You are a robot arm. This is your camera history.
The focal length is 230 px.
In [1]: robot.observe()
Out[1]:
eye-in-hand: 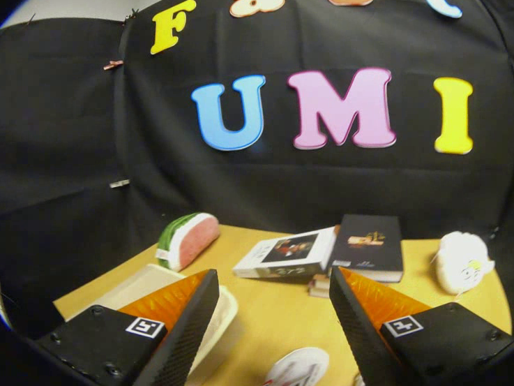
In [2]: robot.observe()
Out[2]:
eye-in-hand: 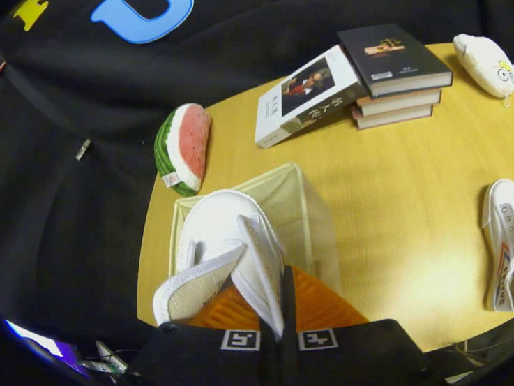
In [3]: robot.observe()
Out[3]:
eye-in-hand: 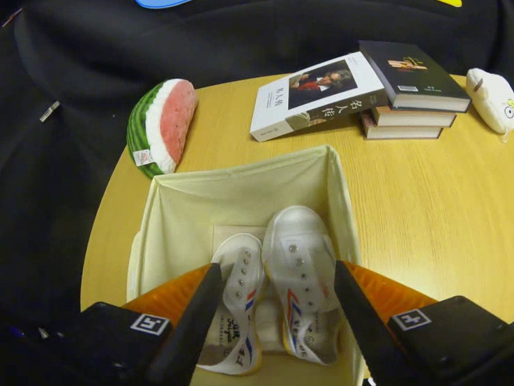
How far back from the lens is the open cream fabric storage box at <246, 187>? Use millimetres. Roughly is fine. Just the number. 247
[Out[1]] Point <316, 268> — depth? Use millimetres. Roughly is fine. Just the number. 457
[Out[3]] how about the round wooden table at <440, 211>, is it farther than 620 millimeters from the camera no
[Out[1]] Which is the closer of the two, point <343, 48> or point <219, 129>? point <343, 48>
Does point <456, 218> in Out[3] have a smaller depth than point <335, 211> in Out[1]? yes
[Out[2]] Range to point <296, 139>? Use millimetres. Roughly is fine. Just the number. 489
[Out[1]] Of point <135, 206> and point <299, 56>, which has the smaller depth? point <299, 56>
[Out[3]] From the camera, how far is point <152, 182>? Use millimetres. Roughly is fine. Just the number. 242
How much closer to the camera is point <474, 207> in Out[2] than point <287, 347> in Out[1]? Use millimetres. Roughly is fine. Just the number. 113
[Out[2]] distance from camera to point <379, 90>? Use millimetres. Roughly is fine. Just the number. 311
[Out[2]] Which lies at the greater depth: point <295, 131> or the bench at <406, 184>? point <295, 131>
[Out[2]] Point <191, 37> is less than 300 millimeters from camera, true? no
